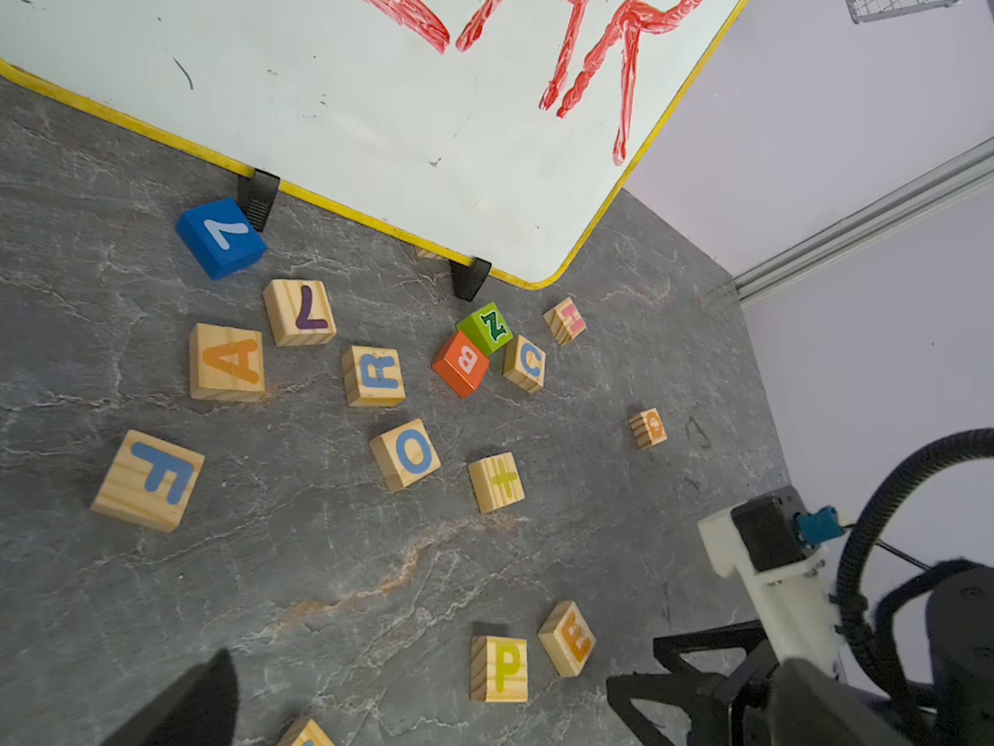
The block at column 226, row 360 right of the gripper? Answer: No.
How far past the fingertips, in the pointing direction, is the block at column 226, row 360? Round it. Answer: That'd be 0.17 metres.
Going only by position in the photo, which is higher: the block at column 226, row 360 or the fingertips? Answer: In the photo, the block at column 226, row 360 appears higher than the fingertips.
